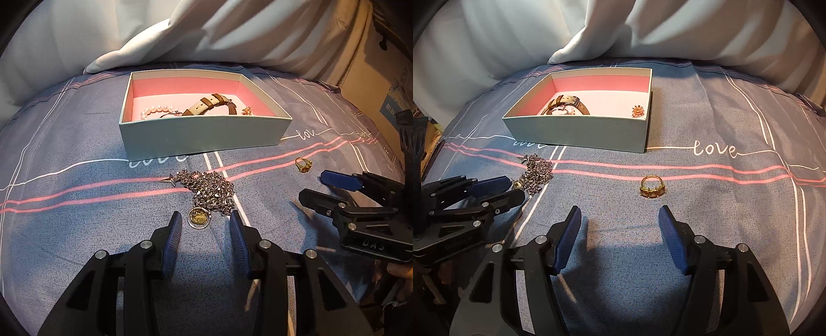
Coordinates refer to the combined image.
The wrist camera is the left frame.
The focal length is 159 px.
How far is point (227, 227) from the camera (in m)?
0.127
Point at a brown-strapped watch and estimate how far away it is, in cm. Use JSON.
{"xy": [206, 105], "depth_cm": 14.4}
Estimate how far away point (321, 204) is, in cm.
11.1
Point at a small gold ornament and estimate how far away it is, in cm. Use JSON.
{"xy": [248, 111], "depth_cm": 24.2}
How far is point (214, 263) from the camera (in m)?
0.105
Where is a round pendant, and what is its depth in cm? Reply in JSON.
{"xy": [198, 218], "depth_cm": 12.8}
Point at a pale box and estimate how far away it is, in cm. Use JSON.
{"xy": [204, 133], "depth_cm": 15.3}
